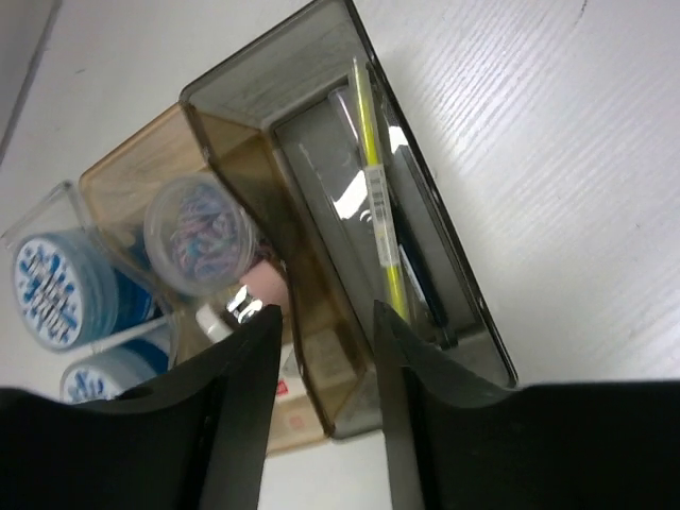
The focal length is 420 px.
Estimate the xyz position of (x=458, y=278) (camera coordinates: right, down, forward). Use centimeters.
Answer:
(5.8, 1.0, 21.0)

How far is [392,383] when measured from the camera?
3.60 inches

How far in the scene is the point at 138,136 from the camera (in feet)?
0.627

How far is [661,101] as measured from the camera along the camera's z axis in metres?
0.171

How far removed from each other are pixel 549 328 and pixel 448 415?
0.182 m

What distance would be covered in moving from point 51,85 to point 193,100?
0.196 metres

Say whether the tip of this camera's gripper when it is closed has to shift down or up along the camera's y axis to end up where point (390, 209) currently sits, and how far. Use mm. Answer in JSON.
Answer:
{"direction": "up", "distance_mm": 43}

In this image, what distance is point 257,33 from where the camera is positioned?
0.230 m

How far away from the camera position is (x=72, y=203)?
204 millimetres

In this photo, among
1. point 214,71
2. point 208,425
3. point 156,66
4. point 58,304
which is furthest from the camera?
point 156,66

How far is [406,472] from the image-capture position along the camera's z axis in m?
0.072

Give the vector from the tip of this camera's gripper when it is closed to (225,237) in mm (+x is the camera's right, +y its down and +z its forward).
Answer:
(-49, -29, 48)

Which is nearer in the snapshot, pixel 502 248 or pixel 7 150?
pixel 502 248

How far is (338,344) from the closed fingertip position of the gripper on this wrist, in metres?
0.074

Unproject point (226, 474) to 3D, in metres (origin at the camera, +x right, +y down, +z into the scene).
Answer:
(-0.021, 0.040, 0.078)

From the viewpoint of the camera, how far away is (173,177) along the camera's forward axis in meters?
0.199

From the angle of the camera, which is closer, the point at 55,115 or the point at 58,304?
the point at 58,304

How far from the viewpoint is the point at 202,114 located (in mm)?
178

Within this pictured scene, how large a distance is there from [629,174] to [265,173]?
0.167m

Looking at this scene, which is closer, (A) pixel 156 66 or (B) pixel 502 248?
(B) pixel 502 248

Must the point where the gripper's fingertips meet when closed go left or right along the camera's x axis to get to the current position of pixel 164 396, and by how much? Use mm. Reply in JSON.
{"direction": "left", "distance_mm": 25}

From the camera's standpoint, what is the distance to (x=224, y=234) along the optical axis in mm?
197

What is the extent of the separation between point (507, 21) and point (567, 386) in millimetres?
200

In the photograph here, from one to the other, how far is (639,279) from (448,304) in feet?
0.276

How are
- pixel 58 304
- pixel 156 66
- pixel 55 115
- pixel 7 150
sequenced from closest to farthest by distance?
1. pixel 58 304
2. pixel 156 66
3. pixel 55 115
4. pixel 7 150

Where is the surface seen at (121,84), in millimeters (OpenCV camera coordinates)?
(-143, -113, 270)

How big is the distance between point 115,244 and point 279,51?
12.6 cm
